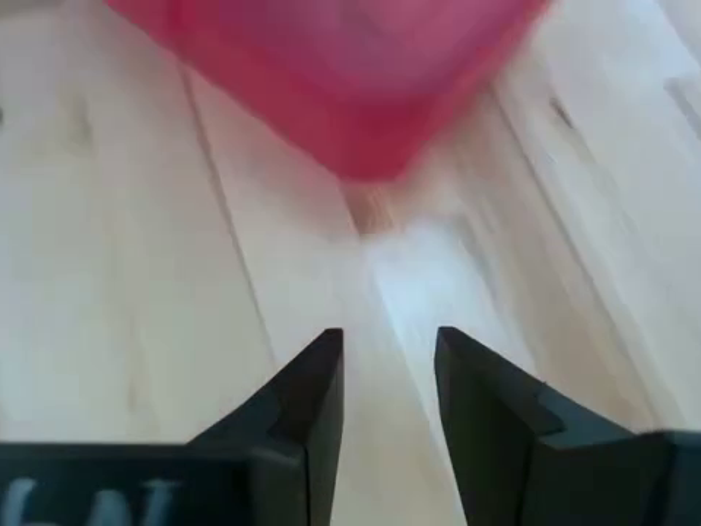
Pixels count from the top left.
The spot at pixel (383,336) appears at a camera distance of 16.7cm.
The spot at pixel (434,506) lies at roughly 15.1cm from the camera.
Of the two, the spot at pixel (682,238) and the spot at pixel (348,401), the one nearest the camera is the spot at pixel (348,401).
